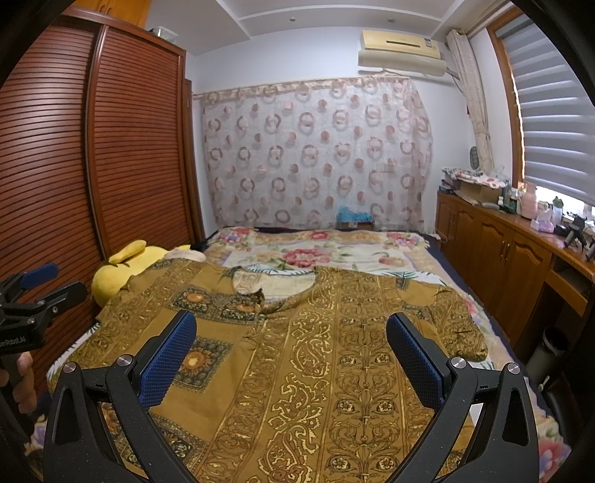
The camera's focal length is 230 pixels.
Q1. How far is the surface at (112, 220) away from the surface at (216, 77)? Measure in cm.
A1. Approx. 194.0 cm.

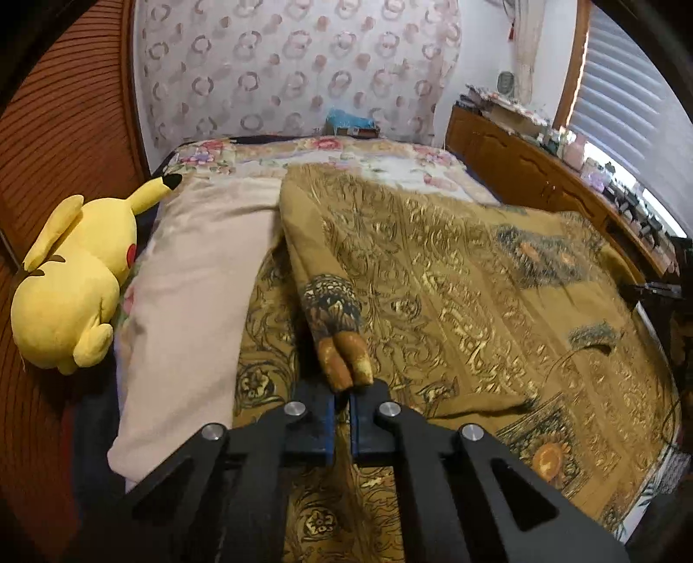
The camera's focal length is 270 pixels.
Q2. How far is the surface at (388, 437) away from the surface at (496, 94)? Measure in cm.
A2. Approx. 210.0 cm.

